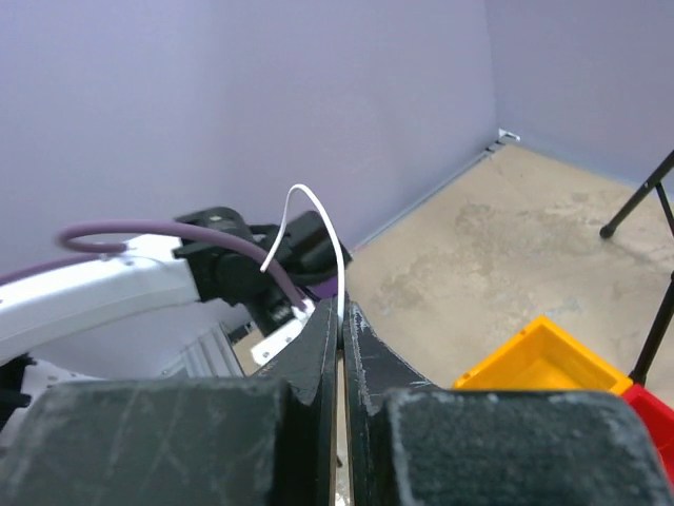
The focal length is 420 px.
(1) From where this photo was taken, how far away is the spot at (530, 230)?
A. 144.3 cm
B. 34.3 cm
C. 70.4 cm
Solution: C
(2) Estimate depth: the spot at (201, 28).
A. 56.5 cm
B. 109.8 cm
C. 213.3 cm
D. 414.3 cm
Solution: A
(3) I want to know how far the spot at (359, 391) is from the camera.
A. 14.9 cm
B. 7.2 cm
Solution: B
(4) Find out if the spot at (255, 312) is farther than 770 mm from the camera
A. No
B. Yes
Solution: A
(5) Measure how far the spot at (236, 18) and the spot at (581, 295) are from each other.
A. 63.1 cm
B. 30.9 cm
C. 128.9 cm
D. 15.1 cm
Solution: A
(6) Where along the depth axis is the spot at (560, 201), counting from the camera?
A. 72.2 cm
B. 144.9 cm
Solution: A
